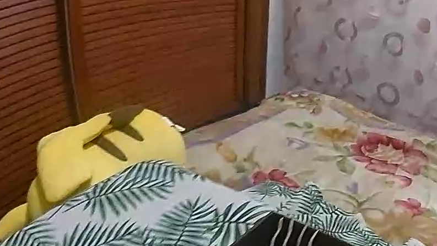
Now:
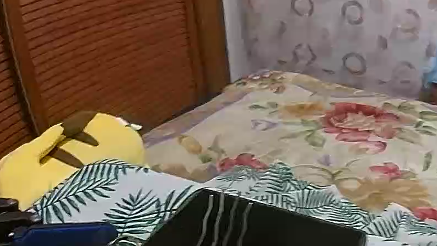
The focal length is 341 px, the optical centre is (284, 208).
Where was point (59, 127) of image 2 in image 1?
[107, 117]
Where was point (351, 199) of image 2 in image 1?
[374, 229]
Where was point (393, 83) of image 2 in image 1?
[423, 118]
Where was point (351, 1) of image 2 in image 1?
[393, 33]
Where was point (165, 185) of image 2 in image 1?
[224, 197]
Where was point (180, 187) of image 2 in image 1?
[238, 200]
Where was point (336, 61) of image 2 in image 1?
[371, 89]
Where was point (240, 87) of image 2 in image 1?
[278, 102]
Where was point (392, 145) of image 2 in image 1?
[417, 182]
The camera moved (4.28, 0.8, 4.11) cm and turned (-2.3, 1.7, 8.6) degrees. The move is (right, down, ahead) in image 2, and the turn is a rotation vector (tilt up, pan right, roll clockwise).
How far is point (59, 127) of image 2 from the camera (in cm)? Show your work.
Match in image 1: (107, 117)
Lens distortion: too large to triangulate
Depth: about 59.4 cm
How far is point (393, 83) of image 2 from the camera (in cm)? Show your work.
Match in image 1: (423, 118)
Lens distortion: too large to triangulate
Depth: about 186.9 cm
